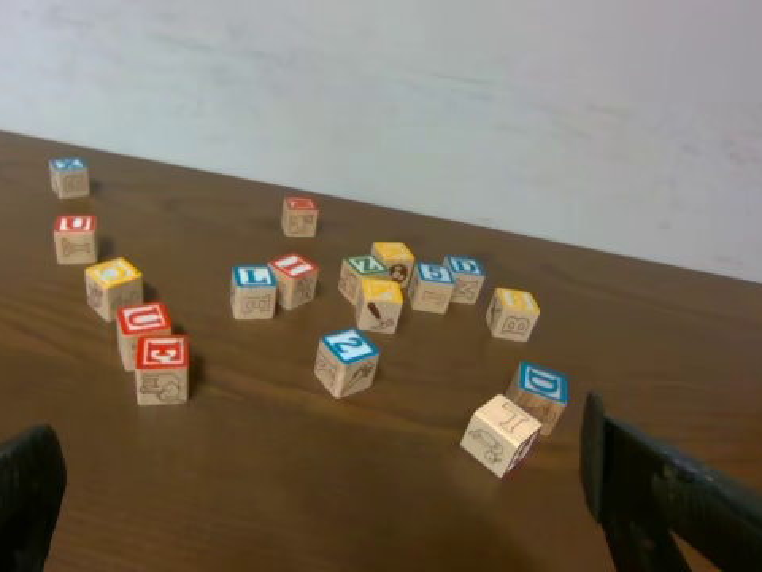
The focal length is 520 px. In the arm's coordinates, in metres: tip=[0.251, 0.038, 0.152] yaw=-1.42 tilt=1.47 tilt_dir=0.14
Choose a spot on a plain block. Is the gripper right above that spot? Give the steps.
Plain block: at (502, 432)
Spot straight below the gripper: below the picture
Gap right in the picture ≈ 0.122 m
Gap up in the picture ≈ 0.149 m
Picture right, in the arm's axes = (cos(yaw), sin(yaw)) = (cos(-1.42), sin(-1.42)) = (0.150, -0.989)
Picture up, in the arm's axes = (-sin(yaw), cos(yaw)) = (0.989, 0.150)
Move = gap right × picture right + gap up × picture up = 0.122 × (0.150, -0.989) + 0.149 × (0.989, 0.150) = (0.166, -0.098) m
Target = tip + move = (0.251, 0.038) + (0.166, -0.098) = (0.417, -0.060) m
Distance to move = √(0.166² + (-0.098)²) = 0.193 m
Lined up (within 0.02 m)? 0.193 ≥ 0.02, so no
